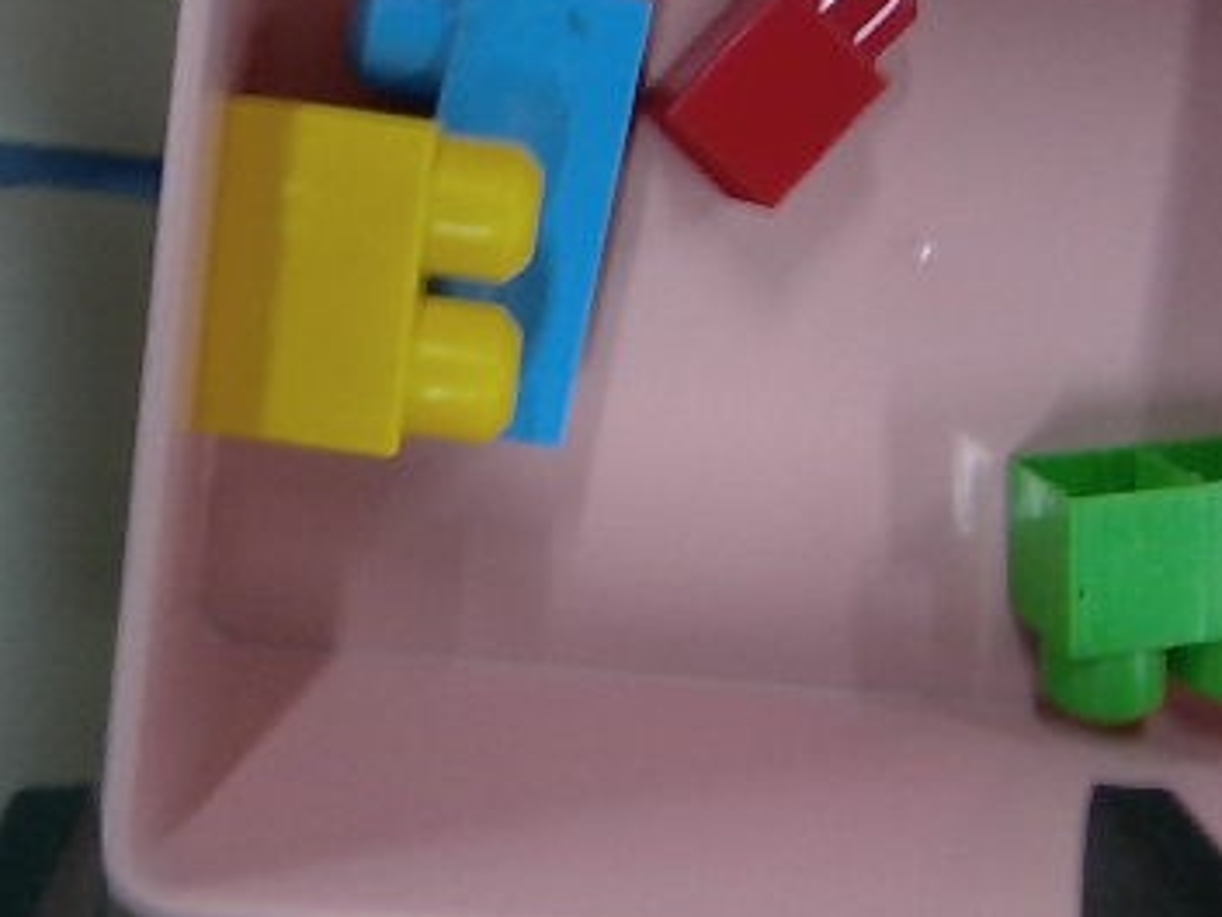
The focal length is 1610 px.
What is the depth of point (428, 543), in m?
0.369
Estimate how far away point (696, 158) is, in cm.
35.3
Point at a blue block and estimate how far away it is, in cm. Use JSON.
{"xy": [525, 53], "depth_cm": 32.9}
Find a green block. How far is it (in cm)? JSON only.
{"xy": [1182, 554], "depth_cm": 35.8}
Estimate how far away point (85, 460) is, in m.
0.359
